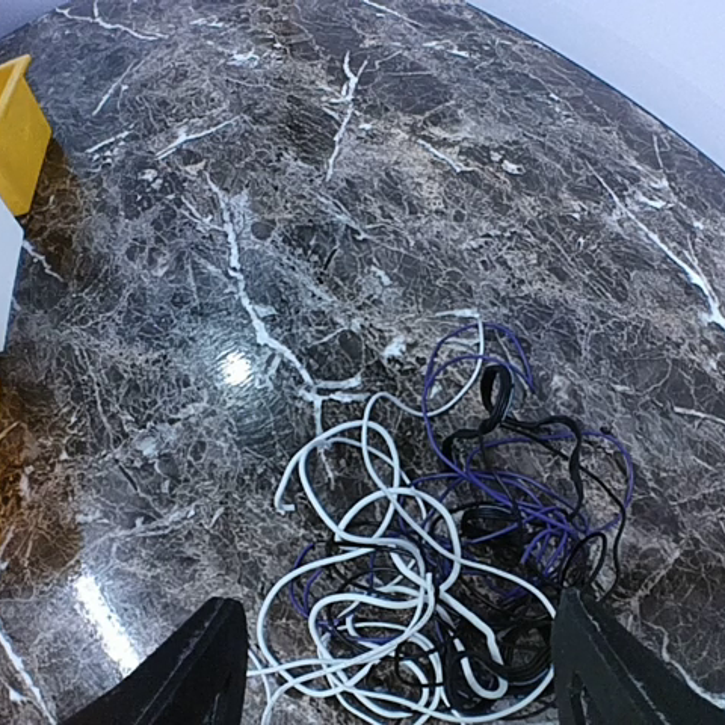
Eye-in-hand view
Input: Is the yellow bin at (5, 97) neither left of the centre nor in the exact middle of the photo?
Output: no
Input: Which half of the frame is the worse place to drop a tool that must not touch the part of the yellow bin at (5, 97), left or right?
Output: left
